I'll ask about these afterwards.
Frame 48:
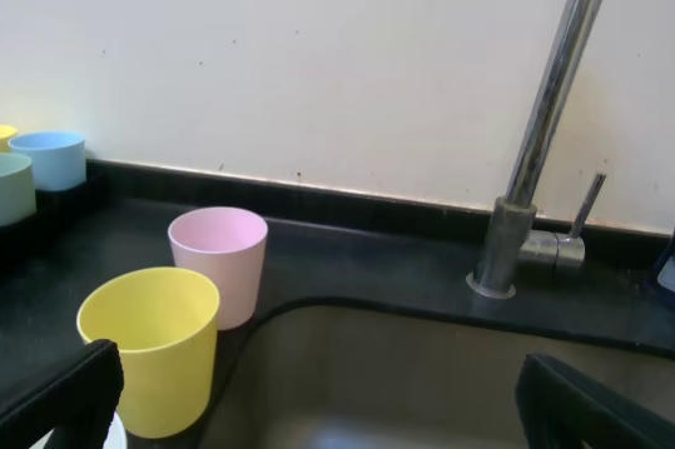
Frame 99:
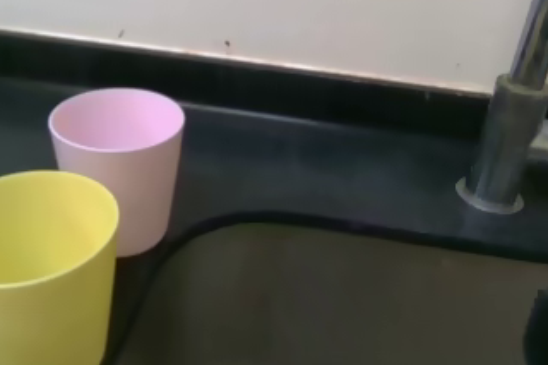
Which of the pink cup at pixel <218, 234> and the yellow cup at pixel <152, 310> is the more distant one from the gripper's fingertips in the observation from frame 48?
pink cup
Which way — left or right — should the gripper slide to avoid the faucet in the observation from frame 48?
left
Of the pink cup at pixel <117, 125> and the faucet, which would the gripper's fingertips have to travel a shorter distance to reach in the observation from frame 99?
pink cup
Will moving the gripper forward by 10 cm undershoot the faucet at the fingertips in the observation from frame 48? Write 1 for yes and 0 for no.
1
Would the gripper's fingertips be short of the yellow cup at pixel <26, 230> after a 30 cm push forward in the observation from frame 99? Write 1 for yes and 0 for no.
0
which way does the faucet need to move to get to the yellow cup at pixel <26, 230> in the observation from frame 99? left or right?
left
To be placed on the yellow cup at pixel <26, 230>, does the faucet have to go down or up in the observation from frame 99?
down
